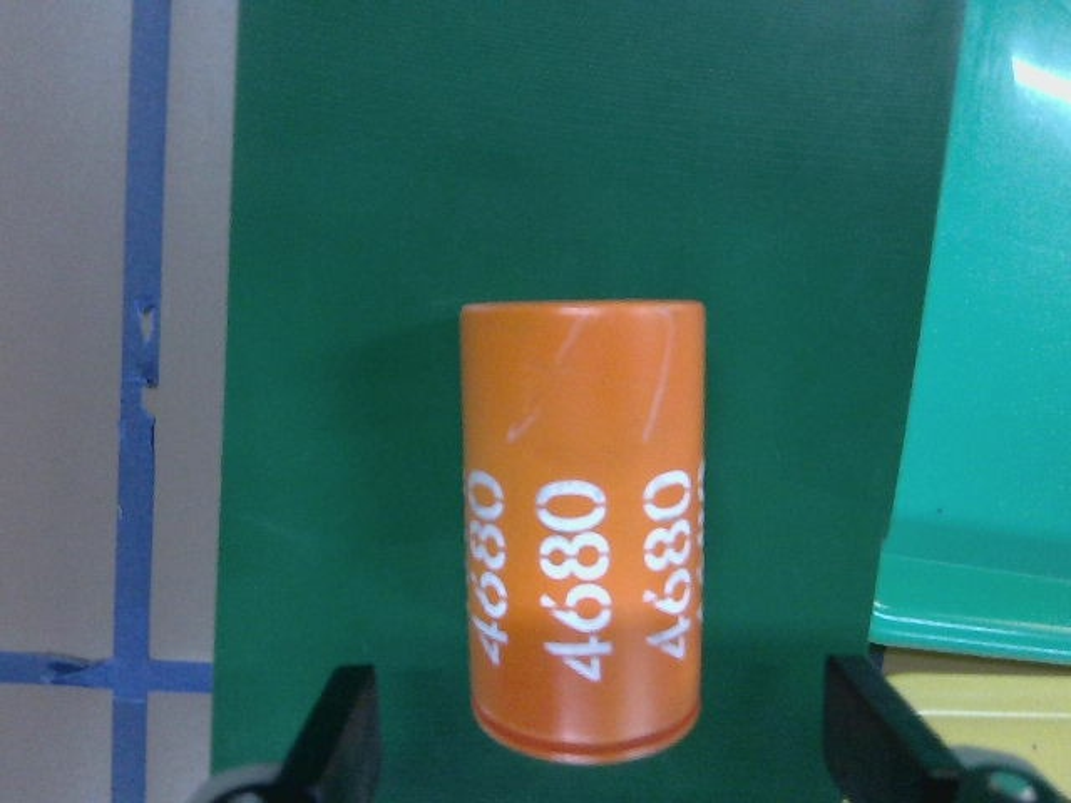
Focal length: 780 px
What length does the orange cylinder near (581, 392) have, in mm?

Best guess, 78 millimetres.

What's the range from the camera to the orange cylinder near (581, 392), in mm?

Approximately 126 millimetres.

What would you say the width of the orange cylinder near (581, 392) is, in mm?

That'd be about 42 millimetres.

